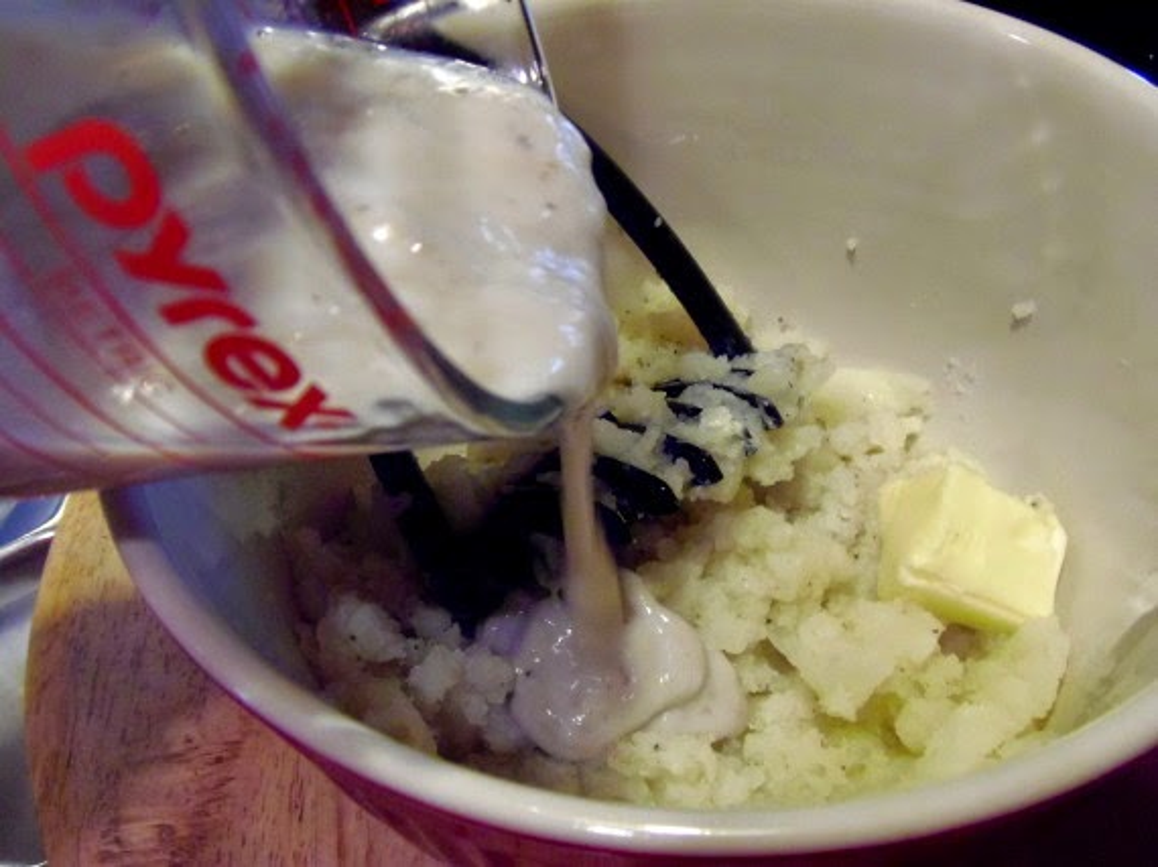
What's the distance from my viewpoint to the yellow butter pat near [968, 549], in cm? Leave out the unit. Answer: 41.4
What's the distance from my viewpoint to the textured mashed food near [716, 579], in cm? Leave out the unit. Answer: 40.9
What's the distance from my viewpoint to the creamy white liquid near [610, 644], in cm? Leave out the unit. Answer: 39.2
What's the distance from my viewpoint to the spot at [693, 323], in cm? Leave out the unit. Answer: 45.2
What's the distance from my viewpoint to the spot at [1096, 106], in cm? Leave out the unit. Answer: 41.1
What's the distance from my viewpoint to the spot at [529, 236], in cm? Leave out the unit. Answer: 33.5
